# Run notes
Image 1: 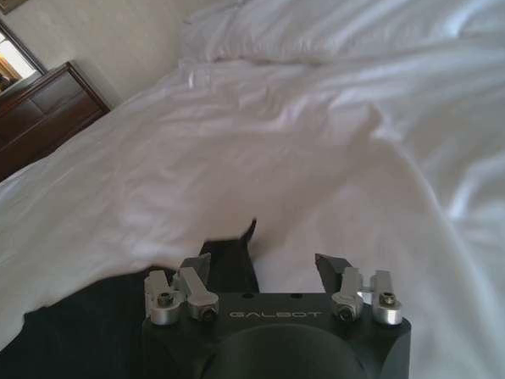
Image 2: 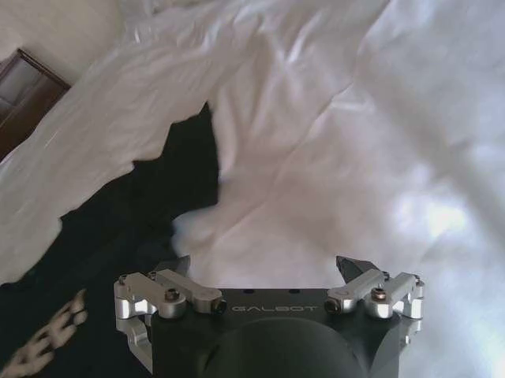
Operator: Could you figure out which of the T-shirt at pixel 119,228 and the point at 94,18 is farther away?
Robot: the point at 94,18
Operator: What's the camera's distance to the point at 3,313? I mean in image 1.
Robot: 0.470 meters
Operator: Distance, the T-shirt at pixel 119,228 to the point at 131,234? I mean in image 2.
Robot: 0.052 meters
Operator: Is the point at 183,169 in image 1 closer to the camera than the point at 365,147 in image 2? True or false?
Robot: false
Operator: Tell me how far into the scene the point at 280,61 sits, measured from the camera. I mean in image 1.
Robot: 0.697 meters
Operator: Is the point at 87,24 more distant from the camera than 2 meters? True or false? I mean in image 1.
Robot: true
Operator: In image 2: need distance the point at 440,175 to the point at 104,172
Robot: 0.545 meters
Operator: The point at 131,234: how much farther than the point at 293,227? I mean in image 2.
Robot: 0.144 meters
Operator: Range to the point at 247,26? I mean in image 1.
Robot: 0.722 meters
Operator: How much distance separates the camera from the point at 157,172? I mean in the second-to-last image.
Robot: 0.561 meters
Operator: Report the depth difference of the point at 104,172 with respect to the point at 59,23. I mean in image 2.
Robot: -2.182 meters
